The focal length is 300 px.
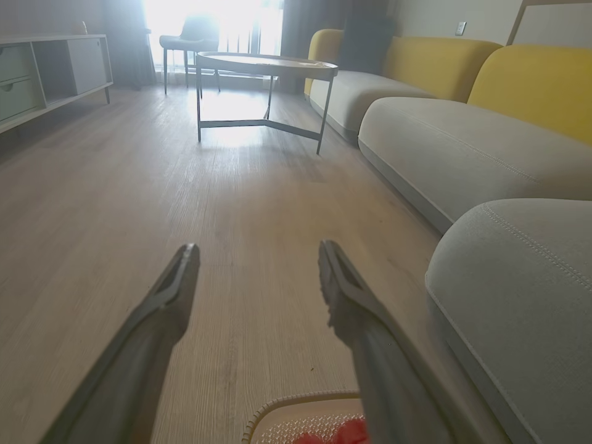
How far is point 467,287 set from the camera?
60.4cm

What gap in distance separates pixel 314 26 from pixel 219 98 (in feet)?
4.86

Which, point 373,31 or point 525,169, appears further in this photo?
point 373,31

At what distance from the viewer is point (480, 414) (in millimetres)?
590

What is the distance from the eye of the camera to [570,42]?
5.475ft

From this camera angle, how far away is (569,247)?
489 millimetres

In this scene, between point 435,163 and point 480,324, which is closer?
point 480,324

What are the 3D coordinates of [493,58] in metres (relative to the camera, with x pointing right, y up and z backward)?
(1.003, 0.836, -1.575)

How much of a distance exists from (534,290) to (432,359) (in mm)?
280

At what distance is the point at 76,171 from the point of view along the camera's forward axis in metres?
1.21

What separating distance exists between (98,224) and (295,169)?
2.892 ft

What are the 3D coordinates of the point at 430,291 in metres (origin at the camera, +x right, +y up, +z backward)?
(0.295, -0.154, -0.703)

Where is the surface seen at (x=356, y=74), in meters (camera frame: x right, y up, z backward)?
(0.457, 1.132, -2.310)

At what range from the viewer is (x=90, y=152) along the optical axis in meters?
1.39

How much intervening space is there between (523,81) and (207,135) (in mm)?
1609

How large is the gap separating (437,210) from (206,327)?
0.84 metres

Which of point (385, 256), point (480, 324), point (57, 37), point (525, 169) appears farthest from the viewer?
point (57, 37)

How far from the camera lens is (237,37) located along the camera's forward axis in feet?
10.55

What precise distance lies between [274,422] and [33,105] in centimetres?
176.7

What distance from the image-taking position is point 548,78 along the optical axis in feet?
4.32

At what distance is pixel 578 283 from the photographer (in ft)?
1.46

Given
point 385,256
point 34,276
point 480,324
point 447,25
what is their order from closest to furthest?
1. point 480,324
2. point 34,276
3. point 385,256
4. point 447,25

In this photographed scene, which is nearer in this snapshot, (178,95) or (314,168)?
(314,168)
